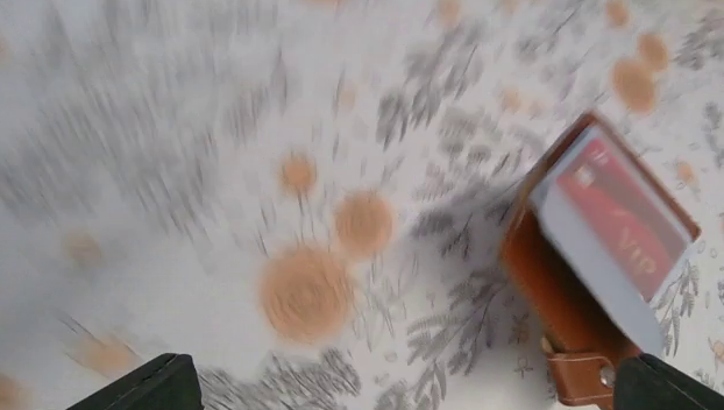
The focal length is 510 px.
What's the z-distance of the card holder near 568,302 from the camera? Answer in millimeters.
Roughly 217mm
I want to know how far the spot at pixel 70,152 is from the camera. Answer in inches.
Roughly 8.1in
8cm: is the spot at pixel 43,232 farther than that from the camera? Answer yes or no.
Yes
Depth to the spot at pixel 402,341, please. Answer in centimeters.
Roughly 23.1cm
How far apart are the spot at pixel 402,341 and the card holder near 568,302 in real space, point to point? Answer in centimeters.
Roughly 7.7cm
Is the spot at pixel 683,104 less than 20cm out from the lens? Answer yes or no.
No
